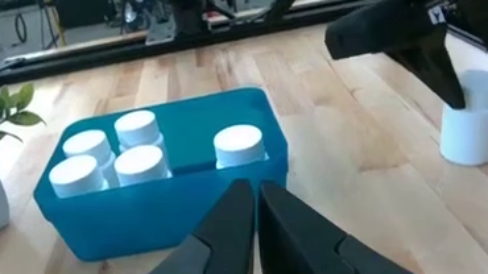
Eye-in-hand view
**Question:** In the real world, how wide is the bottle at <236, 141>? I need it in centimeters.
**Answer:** Around 3.5 cm across.

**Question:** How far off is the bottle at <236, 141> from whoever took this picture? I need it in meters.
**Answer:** Approximately 0.309 m.

